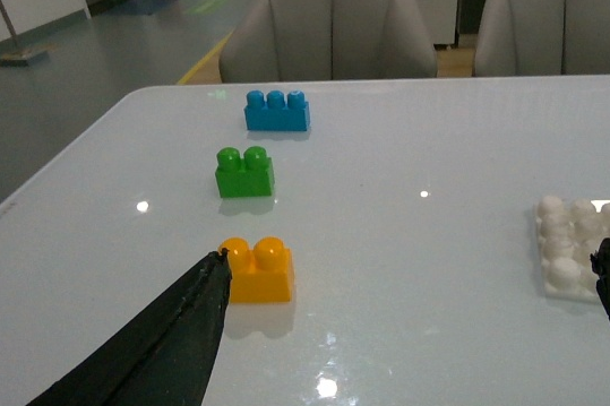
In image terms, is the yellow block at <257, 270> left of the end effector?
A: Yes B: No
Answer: A: Yes
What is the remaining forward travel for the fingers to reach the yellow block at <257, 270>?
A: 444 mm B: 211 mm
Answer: B: 211 mm
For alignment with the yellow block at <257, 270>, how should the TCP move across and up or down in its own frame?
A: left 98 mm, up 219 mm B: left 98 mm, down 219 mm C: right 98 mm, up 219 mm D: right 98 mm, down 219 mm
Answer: B: left 98 mm, down 219 mm
